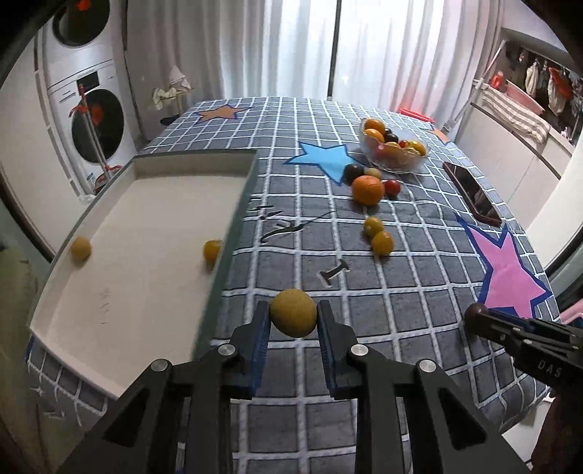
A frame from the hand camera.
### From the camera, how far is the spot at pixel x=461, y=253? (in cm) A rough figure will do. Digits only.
22

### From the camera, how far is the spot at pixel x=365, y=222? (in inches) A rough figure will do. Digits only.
9

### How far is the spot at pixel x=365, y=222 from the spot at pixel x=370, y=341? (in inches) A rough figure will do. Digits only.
5

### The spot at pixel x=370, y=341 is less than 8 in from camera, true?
yes

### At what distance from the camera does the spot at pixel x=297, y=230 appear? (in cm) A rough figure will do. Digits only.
23

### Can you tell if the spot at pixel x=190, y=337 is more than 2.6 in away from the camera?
yes

